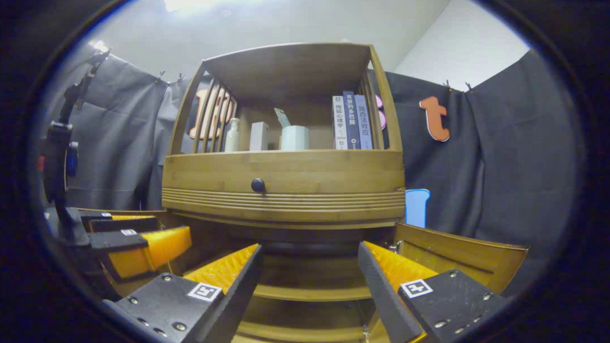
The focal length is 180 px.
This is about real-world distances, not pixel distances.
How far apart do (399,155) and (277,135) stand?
48.4cm

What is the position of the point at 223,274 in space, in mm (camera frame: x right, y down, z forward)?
(-52, 74, 89)

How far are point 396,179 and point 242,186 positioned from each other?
300mm

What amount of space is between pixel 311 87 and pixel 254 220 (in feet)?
1.964

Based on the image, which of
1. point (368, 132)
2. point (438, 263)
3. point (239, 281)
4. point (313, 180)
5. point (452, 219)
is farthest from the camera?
point (452, 219)

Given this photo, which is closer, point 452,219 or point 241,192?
point 241,192

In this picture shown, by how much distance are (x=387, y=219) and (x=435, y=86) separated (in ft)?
3.461

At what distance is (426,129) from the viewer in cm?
72.9

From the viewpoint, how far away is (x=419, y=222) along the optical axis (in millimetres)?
671

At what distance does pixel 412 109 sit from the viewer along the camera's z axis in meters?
0.759

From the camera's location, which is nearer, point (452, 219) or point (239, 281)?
point (239, 281)

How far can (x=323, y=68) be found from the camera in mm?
532

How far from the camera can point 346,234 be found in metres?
0.650

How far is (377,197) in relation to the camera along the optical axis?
314 mm

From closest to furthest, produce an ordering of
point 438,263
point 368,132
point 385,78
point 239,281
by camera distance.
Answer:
point 239,281
point 438,263
point 385,78
point 368,132

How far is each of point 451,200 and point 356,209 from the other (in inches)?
27.74

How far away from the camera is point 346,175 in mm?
325

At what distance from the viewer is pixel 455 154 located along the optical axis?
2.228 ft

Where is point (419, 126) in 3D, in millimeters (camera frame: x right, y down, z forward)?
(565, -256, 738)

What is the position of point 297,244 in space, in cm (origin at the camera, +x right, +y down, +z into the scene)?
(-2.9, 32.8, 66.1)

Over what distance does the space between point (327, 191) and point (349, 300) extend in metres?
0.330

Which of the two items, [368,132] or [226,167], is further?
[368,132]

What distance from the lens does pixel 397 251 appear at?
0.944ft
